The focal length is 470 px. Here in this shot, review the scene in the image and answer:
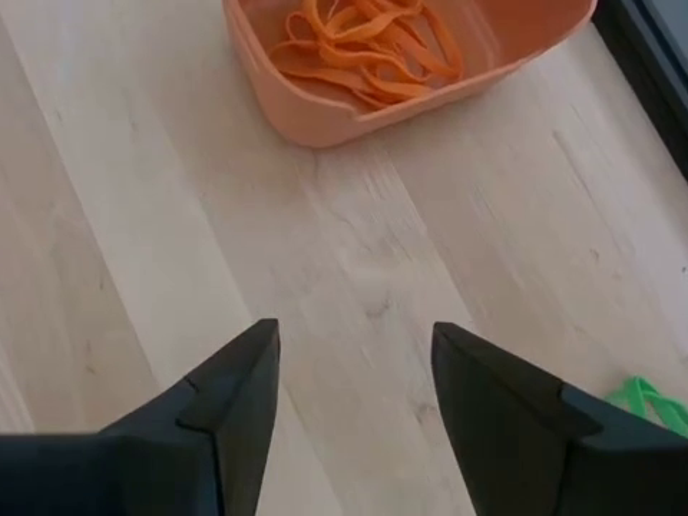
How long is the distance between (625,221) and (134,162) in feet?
0.826

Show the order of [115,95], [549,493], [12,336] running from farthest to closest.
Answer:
[115,95] → [12,336] → [549,493]

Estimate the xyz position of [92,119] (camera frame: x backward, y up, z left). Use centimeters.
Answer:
(-20.0, 6.2, 11.3)

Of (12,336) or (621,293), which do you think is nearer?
(12,336)

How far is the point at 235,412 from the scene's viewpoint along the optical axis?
0.221ft

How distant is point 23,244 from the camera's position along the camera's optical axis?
0.183 metres

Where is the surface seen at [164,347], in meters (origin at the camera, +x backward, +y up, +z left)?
(-0.189, -0.037, 0.075)

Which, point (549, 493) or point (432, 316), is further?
point (432, 316)

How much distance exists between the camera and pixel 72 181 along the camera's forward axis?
19.3cm

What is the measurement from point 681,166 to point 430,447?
213mm

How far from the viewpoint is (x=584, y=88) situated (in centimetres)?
27.0

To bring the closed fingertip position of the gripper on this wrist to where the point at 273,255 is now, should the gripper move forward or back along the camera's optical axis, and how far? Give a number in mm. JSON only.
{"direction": "forward", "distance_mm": 98}

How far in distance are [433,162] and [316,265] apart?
0.081 meters

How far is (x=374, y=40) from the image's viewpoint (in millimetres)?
228

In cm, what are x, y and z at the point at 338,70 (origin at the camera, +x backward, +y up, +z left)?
(-22.0, 8.9, 0.3)

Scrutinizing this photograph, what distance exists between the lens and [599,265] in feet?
0.813

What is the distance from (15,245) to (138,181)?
0.184ft

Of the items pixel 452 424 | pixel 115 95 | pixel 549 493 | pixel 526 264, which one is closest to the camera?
pixel 549 493

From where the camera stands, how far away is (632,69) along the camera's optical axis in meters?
0.273

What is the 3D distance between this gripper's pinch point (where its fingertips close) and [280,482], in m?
0.112

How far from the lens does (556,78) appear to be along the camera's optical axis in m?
0.267

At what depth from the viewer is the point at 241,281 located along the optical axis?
0.663ft

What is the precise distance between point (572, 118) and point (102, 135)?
24.3cm

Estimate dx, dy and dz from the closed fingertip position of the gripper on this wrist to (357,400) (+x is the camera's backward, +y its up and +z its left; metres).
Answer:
(-0.094, -0.044, -0.002)

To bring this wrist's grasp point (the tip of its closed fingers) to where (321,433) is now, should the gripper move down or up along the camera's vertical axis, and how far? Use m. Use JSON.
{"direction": "down", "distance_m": 0.056}

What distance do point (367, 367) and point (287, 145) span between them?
110mm
